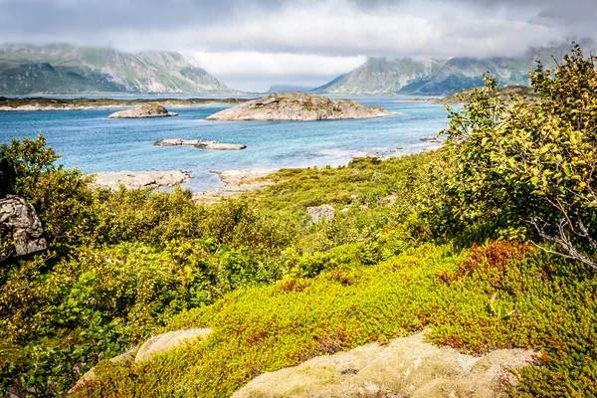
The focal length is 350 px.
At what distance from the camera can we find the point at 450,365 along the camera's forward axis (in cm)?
562

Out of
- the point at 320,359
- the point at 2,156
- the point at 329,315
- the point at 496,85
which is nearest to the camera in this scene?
the point at 320,359

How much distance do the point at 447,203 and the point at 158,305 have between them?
30.9 feet

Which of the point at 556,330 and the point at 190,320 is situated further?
the point at 190,320

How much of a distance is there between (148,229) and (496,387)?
19419 millimetres

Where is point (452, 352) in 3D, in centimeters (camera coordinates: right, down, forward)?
(260, 260, 586)

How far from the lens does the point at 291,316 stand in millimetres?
8312

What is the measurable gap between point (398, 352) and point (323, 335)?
1720mm

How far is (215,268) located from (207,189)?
57.0 metres

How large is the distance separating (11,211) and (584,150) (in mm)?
19294

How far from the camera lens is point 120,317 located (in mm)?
10453

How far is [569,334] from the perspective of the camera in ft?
17.7

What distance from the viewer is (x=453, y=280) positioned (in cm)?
779

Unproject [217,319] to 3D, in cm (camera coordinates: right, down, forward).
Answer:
(-210, 313, 898)

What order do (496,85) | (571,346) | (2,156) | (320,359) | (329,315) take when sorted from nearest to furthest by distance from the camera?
1. (571,346)
2. (320,359)
3. (329,315)
4. (496,85)
5. (2,156)

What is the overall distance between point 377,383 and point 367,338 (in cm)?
124

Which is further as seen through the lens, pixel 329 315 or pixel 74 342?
pixel 74 342

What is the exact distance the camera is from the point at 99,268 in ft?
38.5

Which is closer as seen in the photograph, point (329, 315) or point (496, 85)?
point (329, 315)

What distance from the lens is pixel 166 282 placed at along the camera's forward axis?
11430 mm

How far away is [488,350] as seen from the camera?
5.71 meters

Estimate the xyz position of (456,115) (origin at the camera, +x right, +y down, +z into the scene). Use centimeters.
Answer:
(400, -211, 879)

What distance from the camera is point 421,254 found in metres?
10.1
